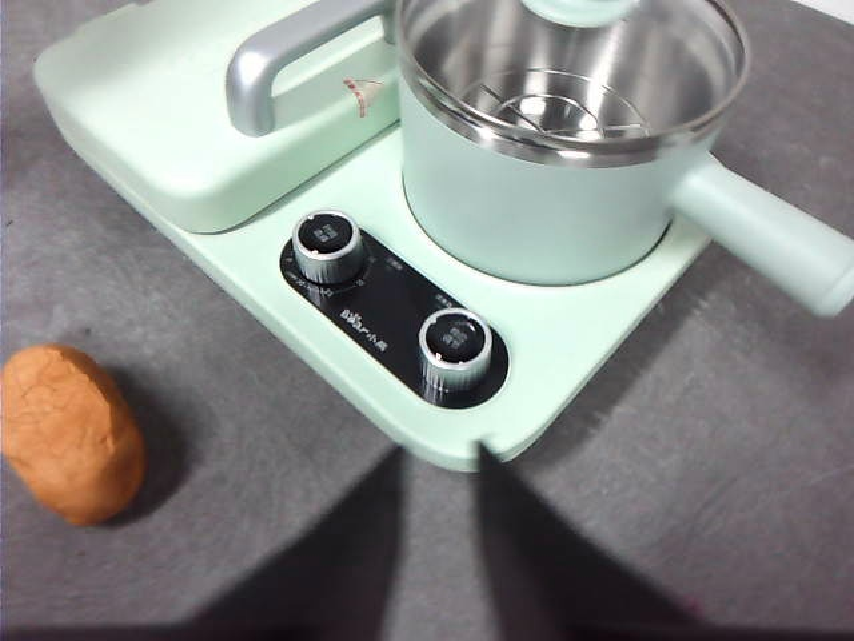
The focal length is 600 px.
Could you estimate how far the potato is from the gripper's fingertips in each direction? Please give signed x, y, z in centimeters, where the axes are x right, y down, z forward.
(-16.0, 2.3, 14.1)
